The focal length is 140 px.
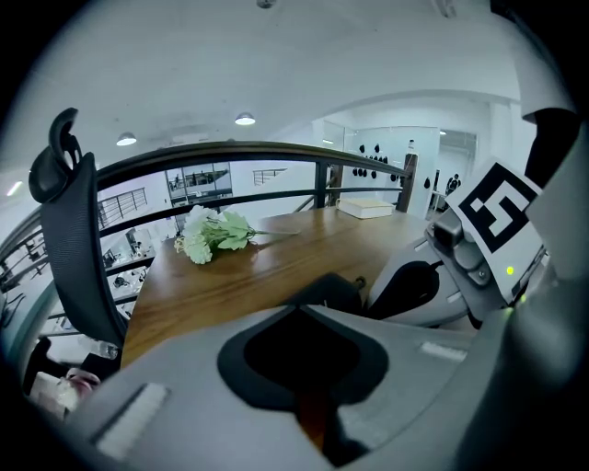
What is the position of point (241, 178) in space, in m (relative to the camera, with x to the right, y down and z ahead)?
(-2.080, -2.302, 4.861)

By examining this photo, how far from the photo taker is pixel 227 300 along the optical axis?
0.176 metres

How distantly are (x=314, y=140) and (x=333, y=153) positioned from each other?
9.666 feet

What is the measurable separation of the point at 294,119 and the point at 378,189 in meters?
3.125

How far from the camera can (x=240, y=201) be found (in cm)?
56.7

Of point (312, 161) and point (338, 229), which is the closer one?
point (338, 229)

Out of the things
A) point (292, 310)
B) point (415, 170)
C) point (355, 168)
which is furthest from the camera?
point (355, 168)

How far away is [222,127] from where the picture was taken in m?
3.520

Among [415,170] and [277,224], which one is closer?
[277,224]

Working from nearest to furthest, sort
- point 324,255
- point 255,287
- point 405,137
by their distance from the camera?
point 255,287, point 324,255, point 405,137

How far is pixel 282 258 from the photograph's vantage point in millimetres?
274

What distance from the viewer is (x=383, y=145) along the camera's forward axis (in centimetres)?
299.8

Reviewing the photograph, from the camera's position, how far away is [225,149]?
0.425 meters

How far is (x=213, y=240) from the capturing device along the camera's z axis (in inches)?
10.64

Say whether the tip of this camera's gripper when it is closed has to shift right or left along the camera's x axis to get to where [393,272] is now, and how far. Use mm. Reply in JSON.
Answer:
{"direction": "right", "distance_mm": 98}

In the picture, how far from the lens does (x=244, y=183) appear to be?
494.4cm

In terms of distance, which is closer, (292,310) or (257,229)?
(292,310)

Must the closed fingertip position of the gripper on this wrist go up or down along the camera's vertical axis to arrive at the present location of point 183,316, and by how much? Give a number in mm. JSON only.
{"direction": "down", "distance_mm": 52}

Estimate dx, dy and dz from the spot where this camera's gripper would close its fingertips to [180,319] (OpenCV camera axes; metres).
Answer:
(-0.160, 0.054, 0.027)

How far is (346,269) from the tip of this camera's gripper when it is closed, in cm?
15.5

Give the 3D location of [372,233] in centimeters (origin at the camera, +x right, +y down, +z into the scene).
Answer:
(22.7, -1.5, 38.7)

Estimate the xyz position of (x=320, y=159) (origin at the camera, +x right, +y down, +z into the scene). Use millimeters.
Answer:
(129, -416, 671)

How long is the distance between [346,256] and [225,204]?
1.664ft

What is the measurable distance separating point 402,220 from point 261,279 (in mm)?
605

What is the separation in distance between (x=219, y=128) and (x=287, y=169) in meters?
3.748

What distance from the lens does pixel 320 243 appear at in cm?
32.9

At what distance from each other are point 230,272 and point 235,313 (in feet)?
0.284
